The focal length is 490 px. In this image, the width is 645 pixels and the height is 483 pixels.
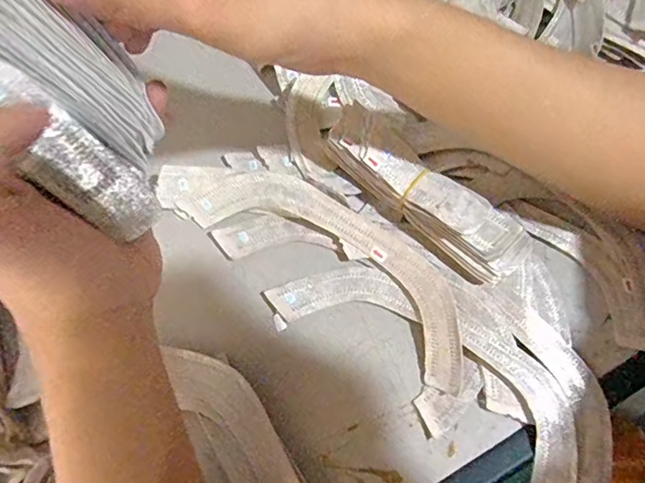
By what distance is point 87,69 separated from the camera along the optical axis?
0.229m

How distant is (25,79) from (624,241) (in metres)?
0.339

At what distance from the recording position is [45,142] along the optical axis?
0.213 m

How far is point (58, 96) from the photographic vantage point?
210mm

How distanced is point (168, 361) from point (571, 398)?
9.68 inches

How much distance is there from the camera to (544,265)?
31.4cm

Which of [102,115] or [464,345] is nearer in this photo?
[102,115]

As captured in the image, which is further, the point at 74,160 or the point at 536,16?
the point at 536,16

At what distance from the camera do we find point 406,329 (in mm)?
312

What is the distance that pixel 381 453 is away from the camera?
0.950 ft

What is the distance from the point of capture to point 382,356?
30.9 centimetres

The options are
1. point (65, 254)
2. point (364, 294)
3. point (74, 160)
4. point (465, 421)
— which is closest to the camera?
point (65, 254)

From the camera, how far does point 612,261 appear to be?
1.021 ft

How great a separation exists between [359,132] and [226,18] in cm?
13.5

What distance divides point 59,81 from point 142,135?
0.040 m

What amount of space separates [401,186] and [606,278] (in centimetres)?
15.2

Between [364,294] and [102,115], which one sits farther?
[364,294]

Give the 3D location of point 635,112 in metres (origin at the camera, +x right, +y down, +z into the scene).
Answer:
(0.167, -0.069, 0.244)

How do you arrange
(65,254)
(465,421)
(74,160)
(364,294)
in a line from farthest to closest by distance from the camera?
(364,294), (465,421), (74,160), (65,254)

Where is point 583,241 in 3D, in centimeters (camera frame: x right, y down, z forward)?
(18.1, 0.0, 31.9)

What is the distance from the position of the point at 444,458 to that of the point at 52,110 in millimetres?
264

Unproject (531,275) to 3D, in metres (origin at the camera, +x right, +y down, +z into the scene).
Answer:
(0.140, 0.023, 0.312)

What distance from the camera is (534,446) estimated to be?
0.904ft
